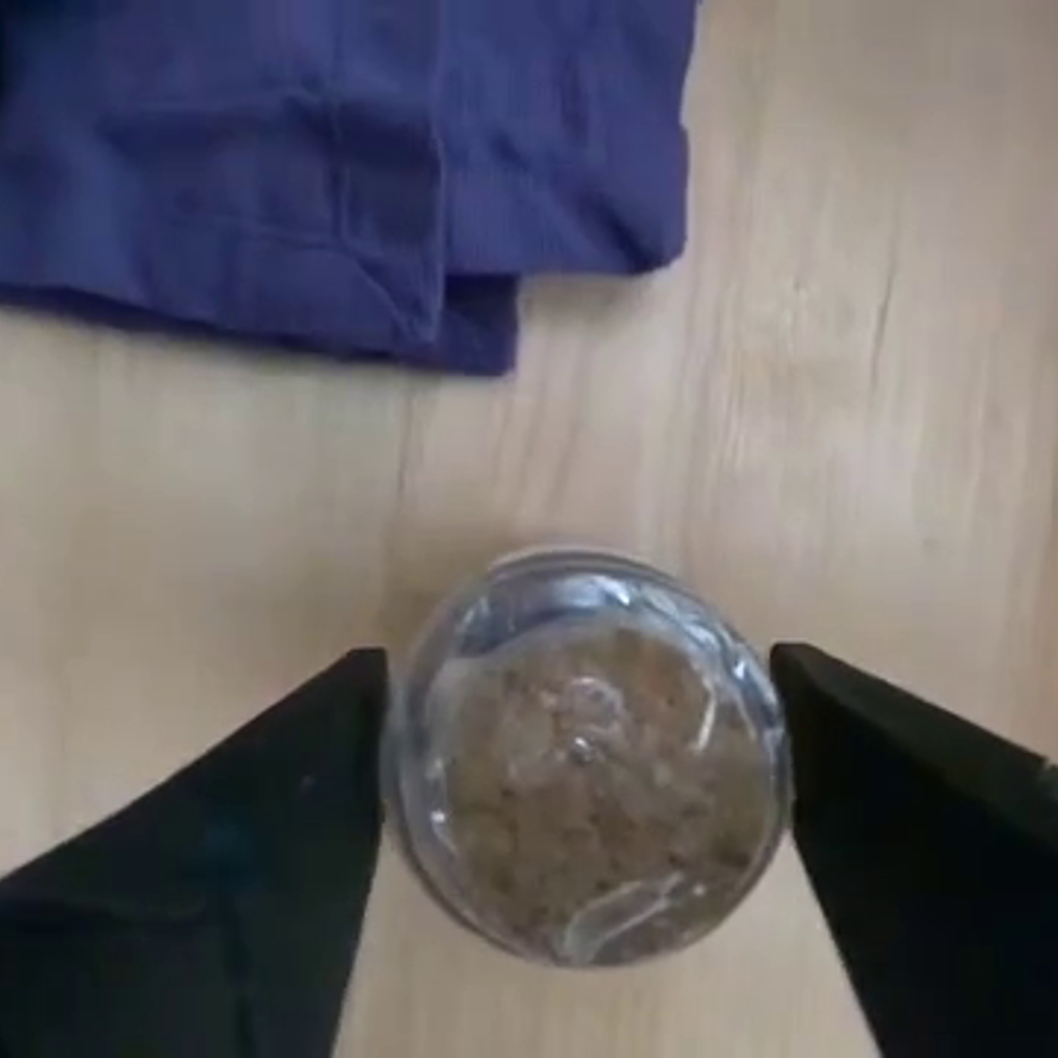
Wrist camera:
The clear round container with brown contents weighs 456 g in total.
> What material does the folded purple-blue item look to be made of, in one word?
Fabric
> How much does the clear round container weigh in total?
456 g
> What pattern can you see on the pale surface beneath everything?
It has a streaky wood grain pattern.
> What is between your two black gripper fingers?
A round, clear container
> In this image, which is closer: the cloth at (195, 148) or the item at (580, 756)?
The item at (580, 756) is nearer.
> Looking at the item at (580, 756), how wide is it?
0.040 meters
